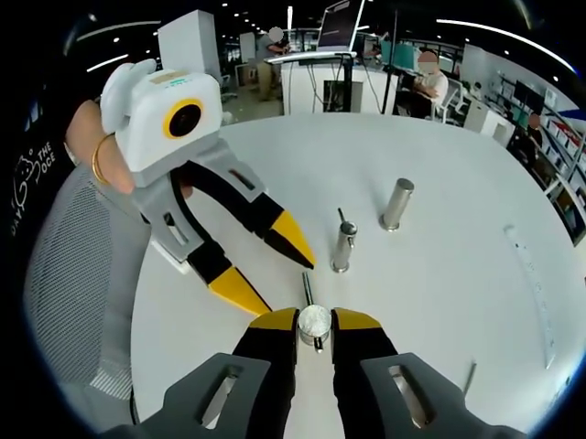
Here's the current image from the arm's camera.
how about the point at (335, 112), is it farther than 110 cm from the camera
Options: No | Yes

No

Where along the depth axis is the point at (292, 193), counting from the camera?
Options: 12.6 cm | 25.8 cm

25.8 cm

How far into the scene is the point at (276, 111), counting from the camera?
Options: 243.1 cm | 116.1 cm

243.1 cm

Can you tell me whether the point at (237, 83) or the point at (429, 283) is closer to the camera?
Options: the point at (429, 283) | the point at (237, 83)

the point at (429, 283)

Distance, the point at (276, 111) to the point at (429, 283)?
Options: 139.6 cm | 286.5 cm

286.5 cm

